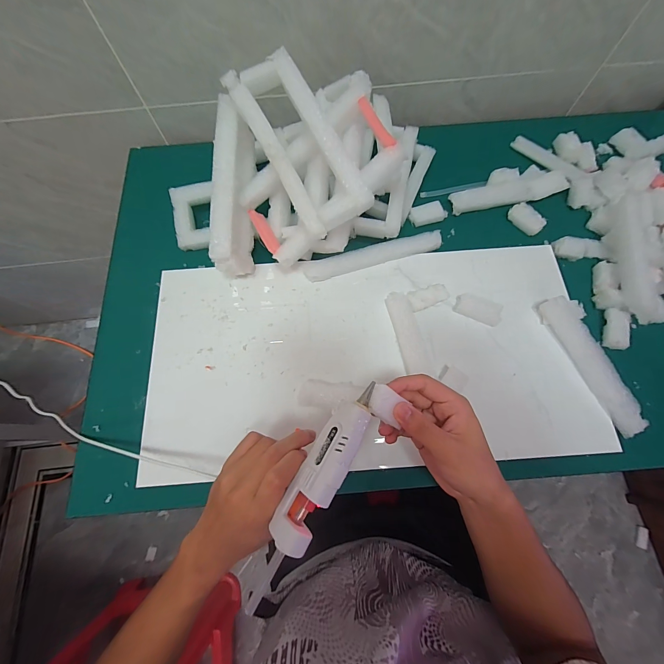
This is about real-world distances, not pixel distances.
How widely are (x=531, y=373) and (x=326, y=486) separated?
331 mm

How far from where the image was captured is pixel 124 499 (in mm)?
375

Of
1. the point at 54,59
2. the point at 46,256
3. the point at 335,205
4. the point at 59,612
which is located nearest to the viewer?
the point at 335,205

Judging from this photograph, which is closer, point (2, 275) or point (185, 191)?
point (185, 191)

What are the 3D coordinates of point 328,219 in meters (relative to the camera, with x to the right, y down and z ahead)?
(-0.004, -0.128, 0.351)

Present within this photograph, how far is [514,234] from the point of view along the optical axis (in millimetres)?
493

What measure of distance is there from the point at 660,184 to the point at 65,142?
0.994 metres

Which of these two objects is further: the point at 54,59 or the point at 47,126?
the point at 47,126

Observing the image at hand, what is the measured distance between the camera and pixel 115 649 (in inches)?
11.03

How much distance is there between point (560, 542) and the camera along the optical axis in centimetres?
92.4

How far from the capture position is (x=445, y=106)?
22.02 inches

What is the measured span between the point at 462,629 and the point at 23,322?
1.590 meters

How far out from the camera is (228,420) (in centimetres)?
39.9

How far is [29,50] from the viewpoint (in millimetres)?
425

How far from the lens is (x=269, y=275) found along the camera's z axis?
1.529 ft

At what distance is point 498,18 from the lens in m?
0.457

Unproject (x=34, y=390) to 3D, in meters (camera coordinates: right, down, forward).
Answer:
(-1.110, 0.217, 1.151)

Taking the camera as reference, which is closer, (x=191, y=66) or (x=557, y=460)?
(x=557, y=460)

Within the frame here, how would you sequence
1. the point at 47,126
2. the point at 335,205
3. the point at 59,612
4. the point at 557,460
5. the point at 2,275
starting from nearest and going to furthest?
1. the point at 335,205
2. the point at 557,460
3. the point at 47,126
4. the point at 59,612
5. the point at 2,275

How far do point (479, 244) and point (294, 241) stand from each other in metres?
0.301

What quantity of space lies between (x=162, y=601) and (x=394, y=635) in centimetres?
20.6

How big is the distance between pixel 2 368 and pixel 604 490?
2085 mm

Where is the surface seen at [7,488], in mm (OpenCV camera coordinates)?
(-1024, 494, 975)
